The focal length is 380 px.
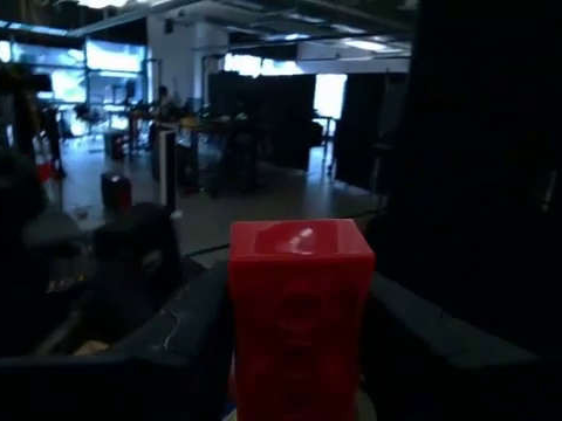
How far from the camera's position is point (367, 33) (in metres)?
5.772

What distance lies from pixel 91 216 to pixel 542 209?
347.4 cm

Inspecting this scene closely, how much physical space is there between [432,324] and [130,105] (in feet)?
19.288

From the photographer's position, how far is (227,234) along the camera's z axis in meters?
3.646

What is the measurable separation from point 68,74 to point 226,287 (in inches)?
238.21

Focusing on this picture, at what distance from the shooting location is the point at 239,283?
0.276ft

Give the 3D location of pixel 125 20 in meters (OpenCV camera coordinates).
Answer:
(-2.181, -2.672, 5.208)

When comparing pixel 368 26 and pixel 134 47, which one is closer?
pixel 134 47

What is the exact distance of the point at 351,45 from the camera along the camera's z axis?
18.609 feet

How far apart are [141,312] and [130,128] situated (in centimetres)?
559.9

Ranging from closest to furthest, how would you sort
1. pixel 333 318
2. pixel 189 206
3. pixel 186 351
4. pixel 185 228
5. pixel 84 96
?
pixel 186 351
pixel 333 318
pixel 185 228
pixel 189 206
pixel 84 96

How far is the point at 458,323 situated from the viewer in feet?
0.237

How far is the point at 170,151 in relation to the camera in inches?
155.08

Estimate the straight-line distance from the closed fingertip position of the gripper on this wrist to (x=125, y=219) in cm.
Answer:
12.6

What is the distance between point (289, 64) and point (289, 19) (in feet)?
2.200

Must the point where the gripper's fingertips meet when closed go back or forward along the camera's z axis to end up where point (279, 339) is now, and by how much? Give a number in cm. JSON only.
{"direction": "back", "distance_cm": 1.9}

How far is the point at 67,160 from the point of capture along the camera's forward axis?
501.4 cm

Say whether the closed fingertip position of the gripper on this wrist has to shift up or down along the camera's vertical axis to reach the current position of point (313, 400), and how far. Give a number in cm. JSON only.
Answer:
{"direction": "down", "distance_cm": 3.0}

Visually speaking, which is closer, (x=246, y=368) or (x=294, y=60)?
(x=246, y=368)

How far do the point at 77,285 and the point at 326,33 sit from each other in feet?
20.577

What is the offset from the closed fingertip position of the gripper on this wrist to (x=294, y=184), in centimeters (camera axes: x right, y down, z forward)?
(17.8, -38.8, 529.3)

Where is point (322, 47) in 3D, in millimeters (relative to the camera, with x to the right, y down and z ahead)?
(608, -2417, 5684)

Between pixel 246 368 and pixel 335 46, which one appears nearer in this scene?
pixel 246 368

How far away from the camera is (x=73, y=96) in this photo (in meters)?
5.097

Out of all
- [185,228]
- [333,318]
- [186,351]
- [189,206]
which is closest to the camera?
[186,351]

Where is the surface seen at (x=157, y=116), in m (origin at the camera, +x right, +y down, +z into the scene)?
(-1.669, -1.270, 5.046)

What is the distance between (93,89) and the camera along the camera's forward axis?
16.920ft
